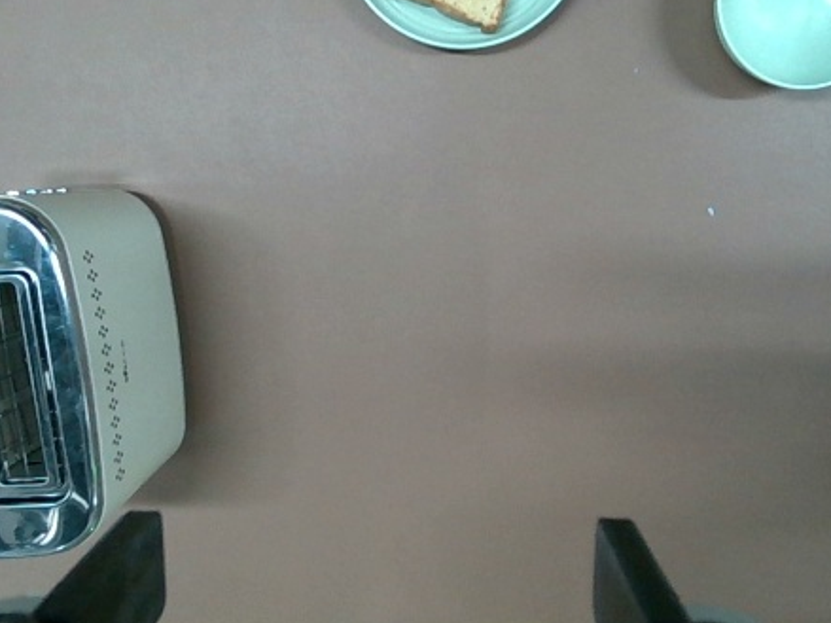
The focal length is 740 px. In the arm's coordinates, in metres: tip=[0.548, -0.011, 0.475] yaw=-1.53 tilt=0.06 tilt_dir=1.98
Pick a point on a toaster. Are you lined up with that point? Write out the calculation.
Toaster: pixel (48, 281)
Going straight down, the gripper lands at: (446, 291)
Error right in the image ≈ -0.254 m
Error up in the image ≈ 0.032 m
Image right, in the arm's axes = (cos(yaw), sin(yaw)) = (cos(-1.53), sin(-1.53)) = (0.041, -0.999)
Image up, in the arm's axes = (-sin(yaw), cos(yaw)) = (0.999, 0.041)
Move = error right × image right + error up × image up = -0.254 × (0.041, -0.999) + 0.032 × (0.999, 0.041) = (0.022, 0.255) m
New position = tip + move = (0.548, -0.011) + (0.022, 0.255) = (0.570, 0.244) m
Length of the move = √(0.022² + 0.255²) = 0.256 m
Lined up (within 0.02 m)? 0.256 ≥ 0.02, so no
